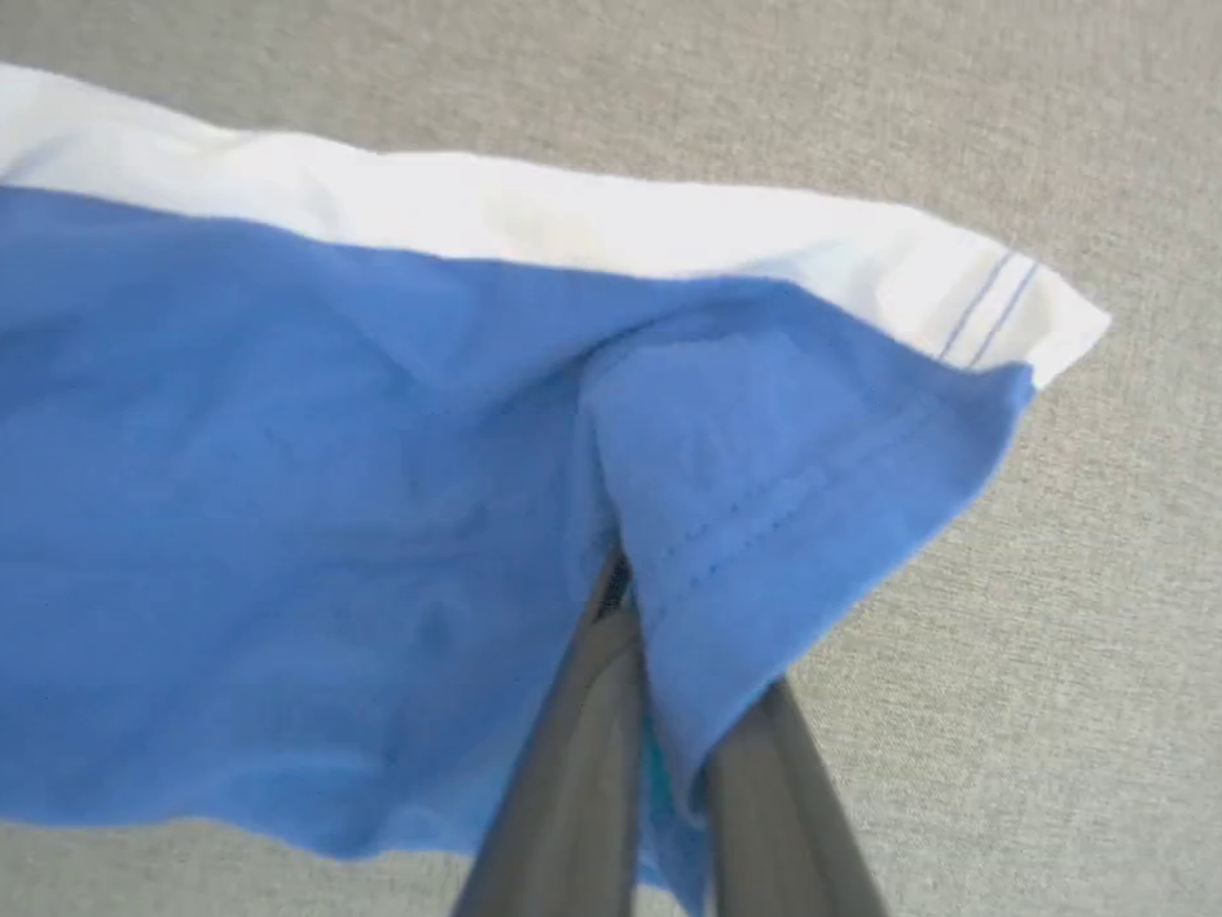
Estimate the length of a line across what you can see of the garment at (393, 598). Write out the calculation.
Actual size ≈ 15.9 cm
Edge pixels: (350, 857), (467, 155)
Size in pixels = √((467 - 350)² + (857 - 155)²) = 712 px
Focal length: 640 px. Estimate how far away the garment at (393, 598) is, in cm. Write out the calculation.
Depth = focal length × actual size / size in pixels = 640 × 15.9 / 712 = 14.3 cm
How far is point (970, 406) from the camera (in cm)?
14.5
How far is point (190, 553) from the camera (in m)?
0.135
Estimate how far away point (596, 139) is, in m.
0.142
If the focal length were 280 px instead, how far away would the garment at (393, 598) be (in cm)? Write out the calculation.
Depth = focal length × actual size / size in pixels = 280 × 15.9 / 712 = 6.3 cm
